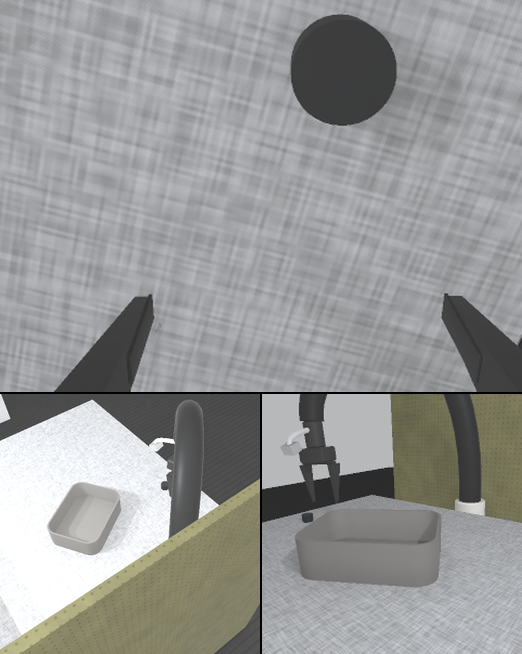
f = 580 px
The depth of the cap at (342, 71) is 16.6 centimetres.
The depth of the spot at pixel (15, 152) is 20.2 centimetres.
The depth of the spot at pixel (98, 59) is 18.9 centimetres.
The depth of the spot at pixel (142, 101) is 19.4 centimetres.
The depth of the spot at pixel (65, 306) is 22.5 centimetres.
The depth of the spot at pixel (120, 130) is 19.8 centimetres.
